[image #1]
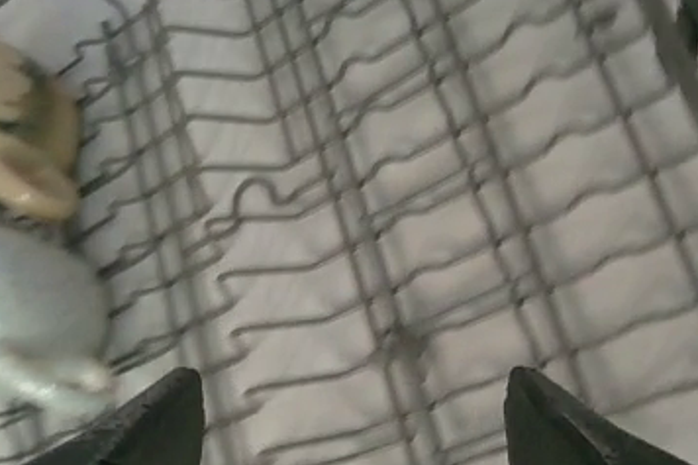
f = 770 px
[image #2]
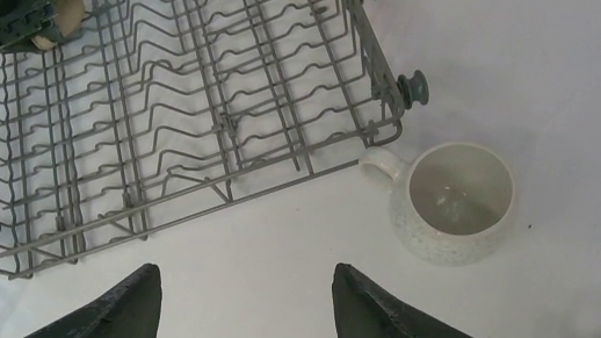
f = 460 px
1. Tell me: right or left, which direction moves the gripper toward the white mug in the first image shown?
left
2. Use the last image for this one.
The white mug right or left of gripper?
right
